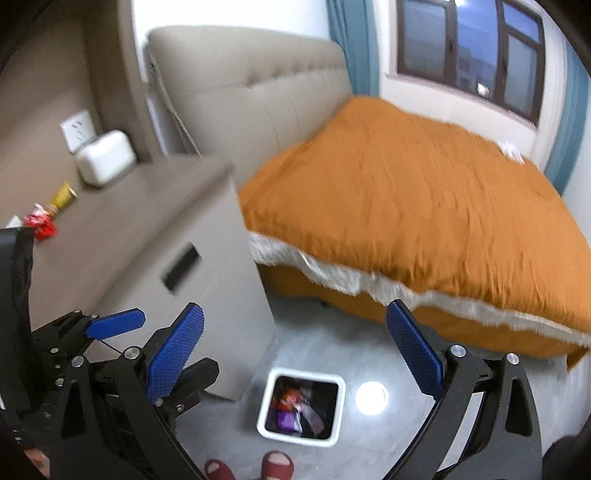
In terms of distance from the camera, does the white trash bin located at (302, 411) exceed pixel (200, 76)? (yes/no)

Yes.

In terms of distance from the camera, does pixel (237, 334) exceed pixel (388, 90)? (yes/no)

No.

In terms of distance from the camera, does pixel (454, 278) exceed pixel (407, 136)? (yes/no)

No.

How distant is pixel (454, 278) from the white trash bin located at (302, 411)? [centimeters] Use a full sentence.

The distance of the white trash bin located at (302, 411) from pixel (454, 278) is about 65.4 centimetres.

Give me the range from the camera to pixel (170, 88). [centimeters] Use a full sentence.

The camera sees pixel (170, 88) at a depth of 43.9 centimetres.

